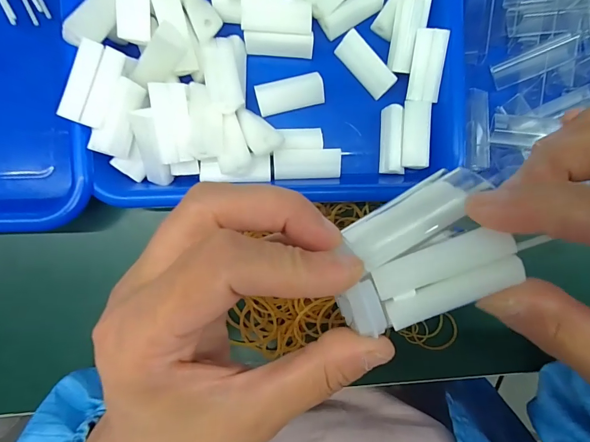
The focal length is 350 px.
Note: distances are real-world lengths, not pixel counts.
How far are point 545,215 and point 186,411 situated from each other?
4.81 inches

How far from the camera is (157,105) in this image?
20.7cm

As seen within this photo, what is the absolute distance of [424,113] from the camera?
23.7cm

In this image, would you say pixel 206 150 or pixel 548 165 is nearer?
pixel 548 165

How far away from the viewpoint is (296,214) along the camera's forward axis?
114mm

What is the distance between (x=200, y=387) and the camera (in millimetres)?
118

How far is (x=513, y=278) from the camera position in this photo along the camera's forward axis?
10.8cm

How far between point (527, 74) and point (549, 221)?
0.219 m

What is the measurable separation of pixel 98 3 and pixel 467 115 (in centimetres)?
23.4

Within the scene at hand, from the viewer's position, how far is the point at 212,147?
22.0 centimetres

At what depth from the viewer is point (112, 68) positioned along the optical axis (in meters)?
0.209

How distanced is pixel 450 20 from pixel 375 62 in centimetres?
5.7

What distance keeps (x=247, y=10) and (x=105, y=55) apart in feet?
0.288

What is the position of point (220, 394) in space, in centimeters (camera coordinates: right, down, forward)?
(-2.4, 5.7, 12.0)

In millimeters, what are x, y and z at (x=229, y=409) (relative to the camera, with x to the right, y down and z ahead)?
(-21, 62, 118)

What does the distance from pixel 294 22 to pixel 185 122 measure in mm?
97

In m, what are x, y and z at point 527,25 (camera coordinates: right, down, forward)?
(0.171, -0.144, 0.246)

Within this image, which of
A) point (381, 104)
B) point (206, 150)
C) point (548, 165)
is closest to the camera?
point (548, 165)

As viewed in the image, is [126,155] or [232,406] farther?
[126,155]

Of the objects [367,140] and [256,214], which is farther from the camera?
[367,140]

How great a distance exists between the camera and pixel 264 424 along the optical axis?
0.394ft

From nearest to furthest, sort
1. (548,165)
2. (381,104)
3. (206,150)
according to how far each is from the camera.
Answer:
(548,165), (206,150), (381,104)

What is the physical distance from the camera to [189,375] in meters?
0.115
